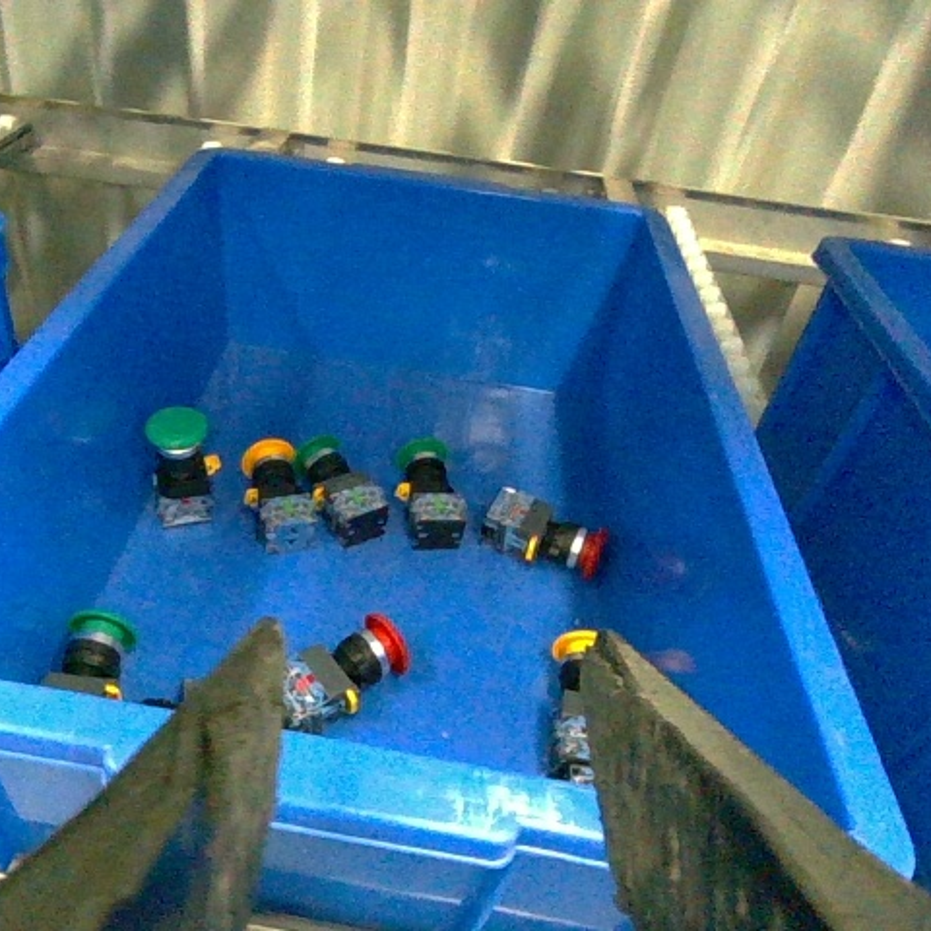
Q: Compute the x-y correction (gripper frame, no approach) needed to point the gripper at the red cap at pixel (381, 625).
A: right by 4 mm, down by 225 mm
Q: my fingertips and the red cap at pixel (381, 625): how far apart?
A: 346 mm
